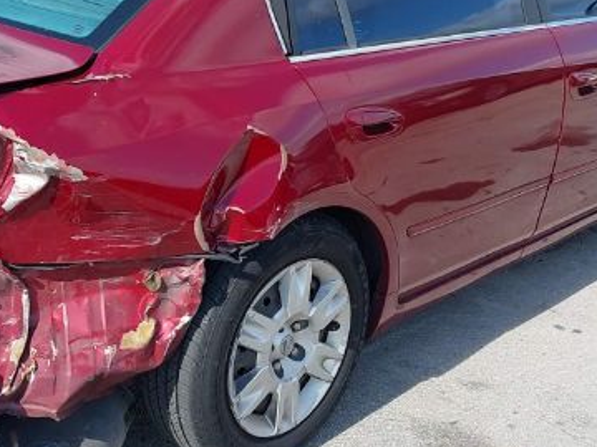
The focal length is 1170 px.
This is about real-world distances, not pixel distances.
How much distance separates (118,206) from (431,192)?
1.20m

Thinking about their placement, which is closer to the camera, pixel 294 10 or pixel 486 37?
pixel 294 10

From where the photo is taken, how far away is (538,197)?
4081 mm

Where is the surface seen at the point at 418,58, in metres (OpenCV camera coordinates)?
(0.35, -0.48, 3.46)

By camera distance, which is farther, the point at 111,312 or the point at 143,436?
the point at 143,436

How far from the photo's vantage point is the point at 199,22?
9.54 feet

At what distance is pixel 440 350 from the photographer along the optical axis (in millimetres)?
4090

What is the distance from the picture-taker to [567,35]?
4078mm

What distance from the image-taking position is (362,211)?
326cm

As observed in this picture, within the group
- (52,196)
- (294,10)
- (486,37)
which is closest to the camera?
(52,196)

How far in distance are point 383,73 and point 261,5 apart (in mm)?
450

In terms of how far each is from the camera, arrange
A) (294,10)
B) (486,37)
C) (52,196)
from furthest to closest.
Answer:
(486,37) > (294,10) > (52,196)

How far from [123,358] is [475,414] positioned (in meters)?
1.39

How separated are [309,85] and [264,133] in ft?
0.83

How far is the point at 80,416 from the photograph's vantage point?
2.95 metres

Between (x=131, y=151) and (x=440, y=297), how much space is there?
4.92 ft

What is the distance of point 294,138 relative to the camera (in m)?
2.98

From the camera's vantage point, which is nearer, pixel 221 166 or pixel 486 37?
pixel 221 166

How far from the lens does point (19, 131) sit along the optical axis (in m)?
2.49

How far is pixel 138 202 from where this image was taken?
2.66m

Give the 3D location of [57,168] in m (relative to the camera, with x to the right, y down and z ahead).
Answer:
(-0.52, -0.12, 2.53)

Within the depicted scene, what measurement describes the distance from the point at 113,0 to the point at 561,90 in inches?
67.4

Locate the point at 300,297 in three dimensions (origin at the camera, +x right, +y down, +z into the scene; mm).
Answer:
(6, 198, 3175)
